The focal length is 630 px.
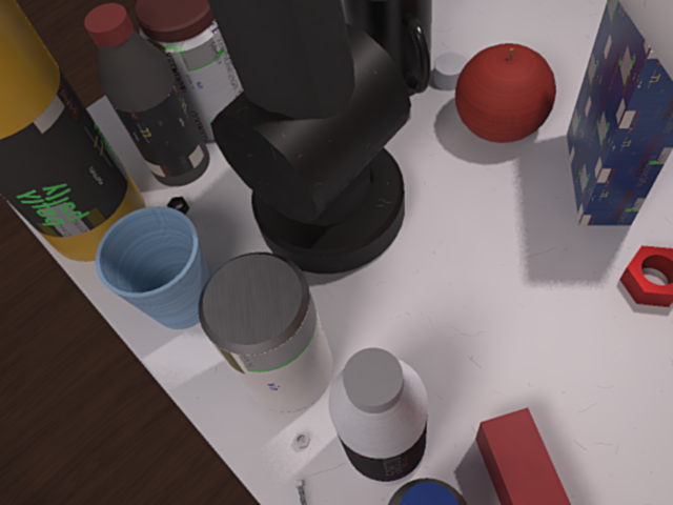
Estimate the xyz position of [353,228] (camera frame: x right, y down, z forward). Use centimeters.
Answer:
(1.3, -1.8, 48.0)

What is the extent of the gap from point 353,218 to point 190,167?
0.537 ft

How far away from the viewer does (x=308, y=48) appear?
346 mm

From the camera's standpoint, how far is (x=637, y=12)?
0.634ft

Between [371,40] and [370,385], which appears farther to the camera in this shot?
[371,40]

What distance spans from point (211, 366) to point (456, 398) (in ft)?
0.599

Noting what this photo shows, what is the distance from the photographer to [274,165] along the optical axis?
39.9 centimetres

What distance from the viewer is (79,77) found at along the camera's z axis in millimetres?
1918

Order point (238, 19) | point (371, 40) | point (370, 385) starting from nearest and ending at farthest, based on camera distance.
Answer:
point (370, 385)
point (238, 19)
point (371, 40)

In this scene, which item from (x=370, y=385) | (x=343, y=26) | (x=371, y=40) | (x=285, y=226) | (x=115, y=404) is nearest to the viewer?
(x=370, y=385)

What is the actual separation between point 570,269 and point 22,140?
1.314ft

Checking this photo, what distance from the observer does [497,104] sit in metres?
0.493

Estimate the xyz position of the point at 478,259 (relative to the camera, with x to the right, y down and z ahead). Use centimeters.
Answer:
(11.2, 0.5, 49.4)

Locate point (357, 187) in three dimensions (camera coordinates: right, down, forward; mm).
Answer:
(15, -48, 462)

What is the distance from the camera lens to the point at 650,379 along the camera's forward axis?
0.432 metres

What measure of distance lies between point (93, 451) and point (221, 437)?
1020mm

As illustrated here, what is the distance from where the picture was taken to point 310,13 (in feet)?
1.090

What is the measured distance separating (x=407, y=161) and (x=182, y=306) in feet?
0.760

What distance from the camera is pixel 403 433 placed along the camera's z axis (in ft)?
1.081

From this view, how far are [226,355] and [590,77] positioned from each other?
334mm

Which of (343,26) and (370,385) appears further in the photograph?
(343,26)

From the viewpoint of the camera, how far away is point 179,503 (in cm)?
125.1
